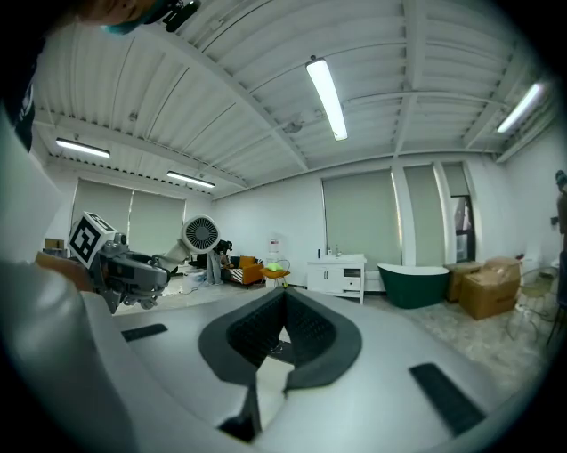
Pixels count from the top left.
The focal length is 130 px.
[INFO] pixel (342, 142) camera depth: 2.13 m
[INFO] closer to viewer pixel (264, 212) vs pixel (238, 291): pixel (238, 291)
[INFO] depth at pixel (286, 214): 3.30 m
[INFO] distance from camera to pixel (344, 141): 2.07 m
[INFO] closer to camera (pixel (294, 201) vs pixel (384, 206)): pixel (384, 206)
